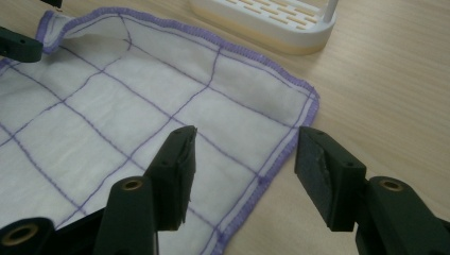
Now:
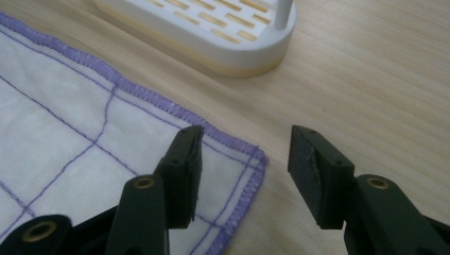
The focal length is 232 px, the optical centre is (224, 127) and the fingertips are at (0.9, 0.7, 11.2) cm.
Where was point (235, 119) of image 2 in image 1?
[298, 74]
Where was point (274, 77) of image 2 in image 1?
[321, 55]
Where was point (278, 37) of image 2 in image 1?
[326, 27]
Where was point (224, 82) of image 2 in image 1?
[287, 57]
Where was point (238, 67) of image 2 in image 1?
[299, 44]
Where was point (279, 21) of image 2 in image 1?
[326, 17]
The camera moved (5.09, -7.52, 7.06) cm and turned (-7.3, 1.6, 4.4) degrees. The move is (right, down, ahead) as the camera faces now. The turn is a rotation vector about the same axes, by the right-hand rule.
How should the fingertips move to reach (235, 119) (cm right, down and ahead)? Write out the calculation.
In image 1: (298, 74)
Lens distortion: small
Corrected for the turn = (298, 74) rotated by (7.3, -1.6, -4.4) degrees = (288, 37)
Disparity in y = 37 − 119 = -82 px
Pixels from centre = 37 − 127 = -90 px
Depth = (focal length × move down − pixels from centre × move ahead) / disparity = (232 × (-7.52) − (-90) × 7.06) / (-82) = (-1744.64 − (-635.4)) / (-82) = -1109.24 / (-82) = 13.5 cm
Right of the camera = (x − centre x) × depth / focal length = (235 − 224) × 13.5 / 232 = 0.6 cm
Down from the camera = (y − centre y) × depth / focal length = (119 − 127) × 13.5 / 232 = -0.5 cm
From the fingertips = (right, down, depth) − fingertips = (0.6, -0.5, 13.5) − (0.9, 0.7, 11.2) = (-0.3, -1.2, 2.3) cm
If I closed now, would that point be between the fingertips? no
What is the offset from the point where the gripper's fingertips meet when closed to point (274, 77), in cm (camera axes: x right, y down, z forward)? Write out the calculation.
In image 1: (321, 55)
Lens distortion: small
Corrected for the turn = (321, 55) rotated by (7.3, -1.6, -4.4) degrees = (311, 15)
Disparity in y = 15 − 77 = -62 px
Pixels from centre = 15 − 127 = -112 px
Depth = (focal length × move down − pixels from centre × move ahead) / disparity = (232 × (-7.52) − (-112) × 7.06) / (-62) = (-1744.64 − (-790.72)) / (-62) = -953.92 / (-62) = 15.4 cm
Right of the camera = (x − centre x) × depth / focal length = (274 − 224) × 15.4 / 232 = 3.3 cm
Down from the camera = (y − centre y) × depth / focal length = (77 − 127) × 15.4 / 232 = -3.3 cm
From the fingertips = (right, down, depth) − fingertips = (3.3, -3.3, 15.4) − (0.9, 0.7, 11.2) = (2.4, -4.0, 4.2) cm
If I closed now, would that point be between the fingertips? no
